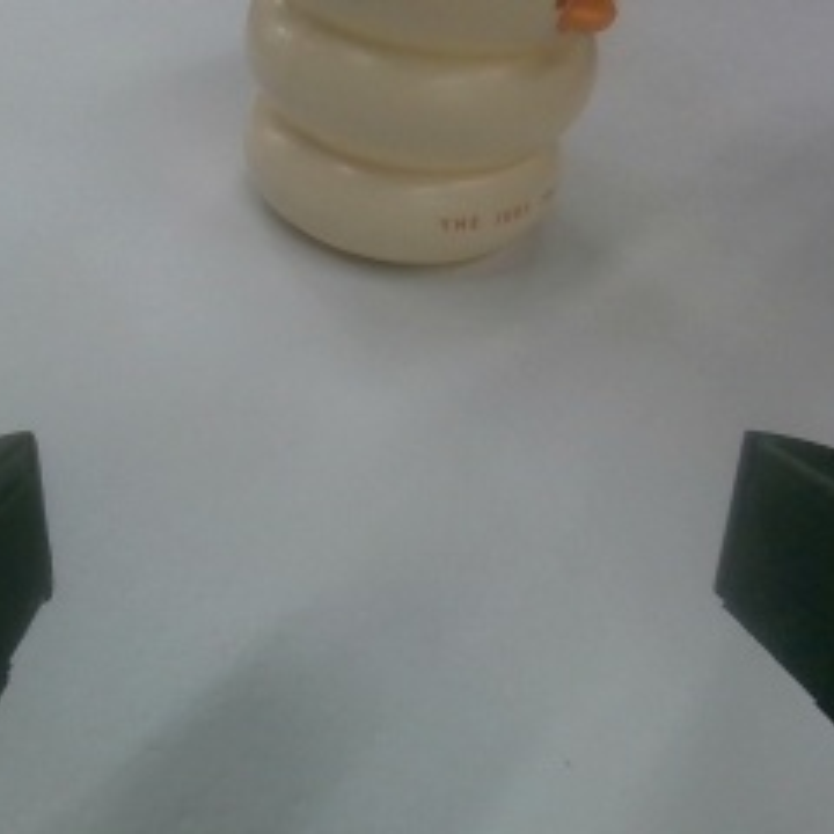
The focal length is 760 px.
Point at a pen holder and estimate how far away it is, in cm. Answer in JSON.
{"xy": [415, 147], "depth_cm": 19.8}
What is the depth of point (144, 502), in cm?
17.1
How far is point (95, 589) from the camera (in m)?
0.156
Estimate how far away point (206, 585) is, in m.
0.158
